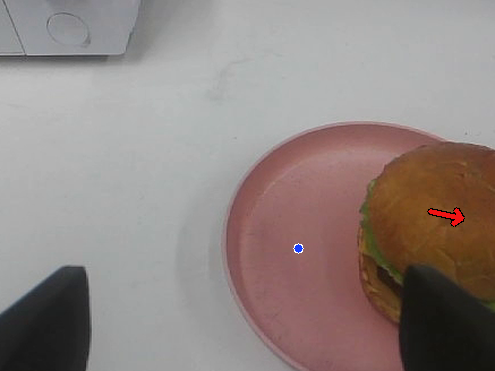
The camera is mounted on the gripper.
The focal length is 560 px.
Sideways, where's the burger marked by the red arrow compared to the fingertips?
For the burger marked by the red arrow: 11.2 cm to the right.

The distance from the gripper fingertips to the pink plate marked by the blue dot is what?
28.1 cm.

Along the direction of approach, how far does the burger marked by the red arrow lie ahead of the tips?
That'd be 15.3 cm.

